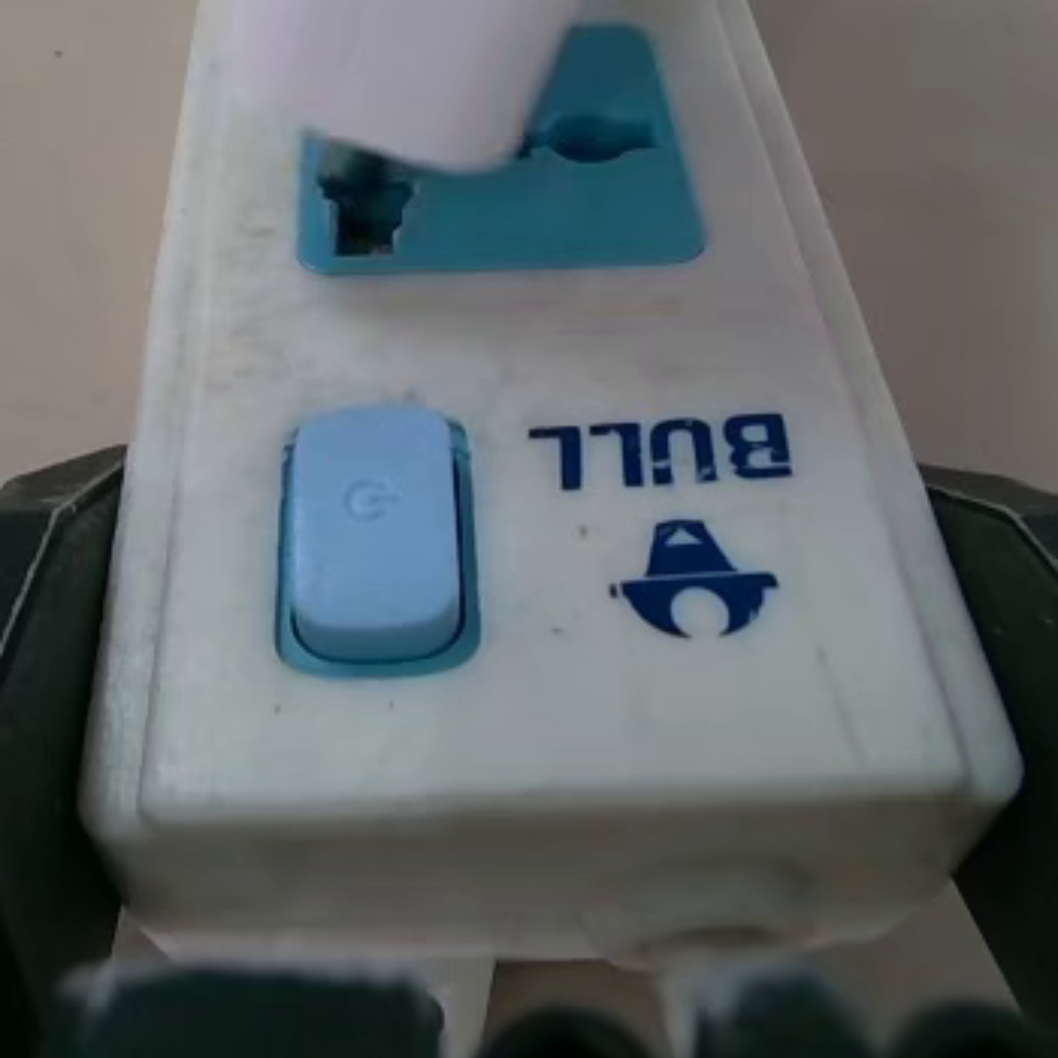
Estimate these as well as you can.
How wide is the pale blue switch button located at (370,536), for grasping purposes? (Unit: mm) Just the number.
12
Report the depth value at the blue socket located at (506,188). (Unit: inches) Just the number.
3.8
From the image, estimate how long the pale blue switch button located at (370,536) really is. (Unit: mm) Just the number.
18
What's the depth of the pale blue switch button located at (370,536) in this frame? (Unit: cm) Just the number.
7.5
